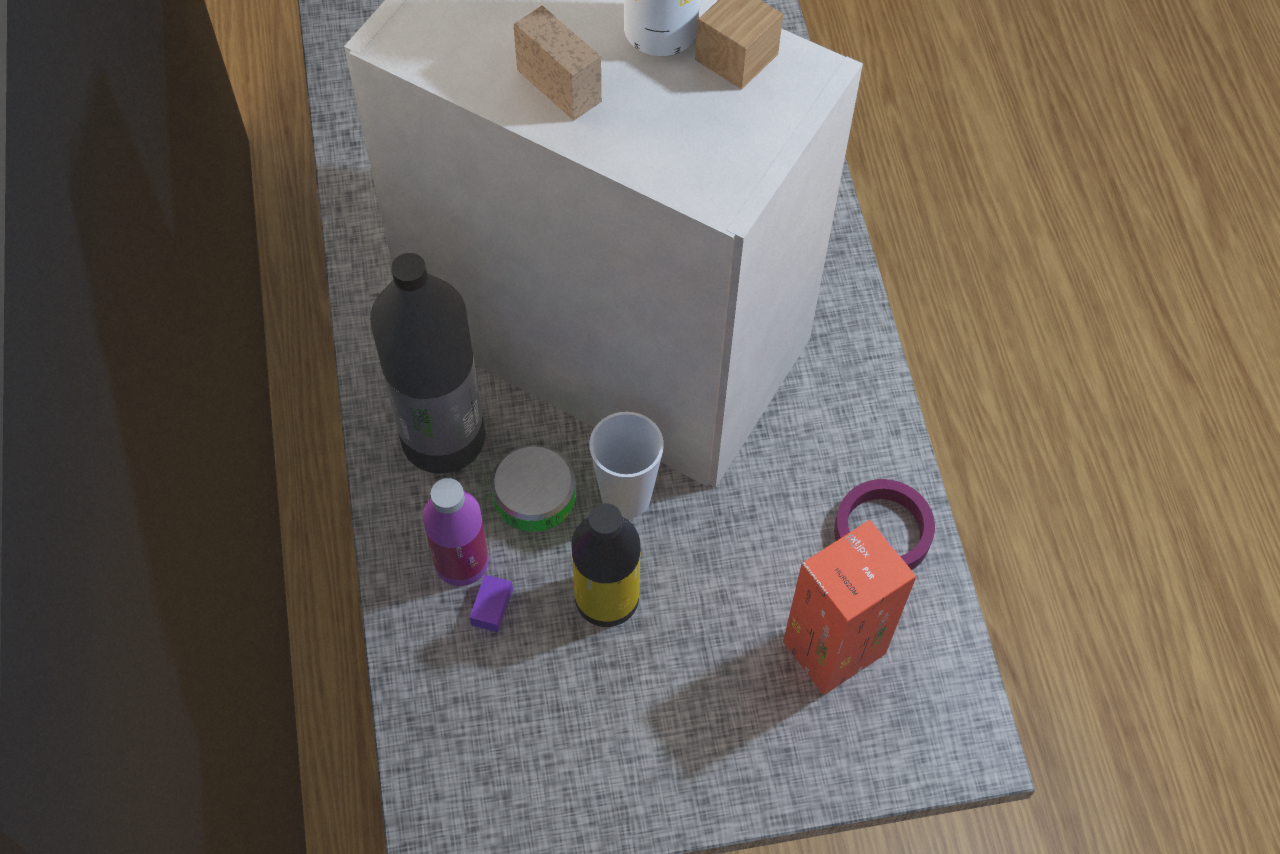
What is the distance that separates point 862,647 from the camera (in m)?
1.502

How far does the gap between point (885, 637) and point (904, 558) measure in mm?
109

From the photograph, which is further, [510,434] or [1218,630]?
[1218,630]

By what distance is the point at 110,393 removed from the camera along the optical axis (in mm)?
1573

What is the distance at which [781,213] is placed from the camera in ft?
4.460

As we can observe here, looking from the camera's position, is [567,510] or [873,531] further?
[567,510]

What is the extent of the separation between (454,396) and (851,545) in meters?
0.405

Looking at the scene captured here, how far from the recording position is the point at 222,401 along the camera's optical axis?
2.243 metres

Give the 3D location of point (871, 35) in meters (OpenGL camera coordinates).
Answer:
(0.449, 0.759, -3.152)

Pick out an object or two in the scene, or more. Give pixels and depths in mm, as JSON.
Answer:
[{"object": "cup", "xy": [626, 454], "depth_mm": 1636}]

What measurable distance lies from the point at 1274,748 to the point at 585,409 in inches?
54.75

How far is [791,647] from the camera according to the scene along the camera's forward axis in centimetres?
157.2

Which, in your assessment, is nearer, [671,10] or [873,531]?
[671,10]

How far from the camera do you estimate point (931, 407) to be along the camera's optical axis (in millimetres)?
2754

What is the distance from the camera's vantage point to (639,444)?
1.615 metres

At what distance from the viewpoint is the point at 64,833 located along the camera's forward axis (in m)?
1.206

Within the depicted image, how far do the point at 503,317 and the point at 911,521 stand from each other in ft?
1.512

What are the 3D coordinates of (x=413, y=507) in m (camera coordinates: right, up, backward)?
(-0.230, -0.082, -1.654)
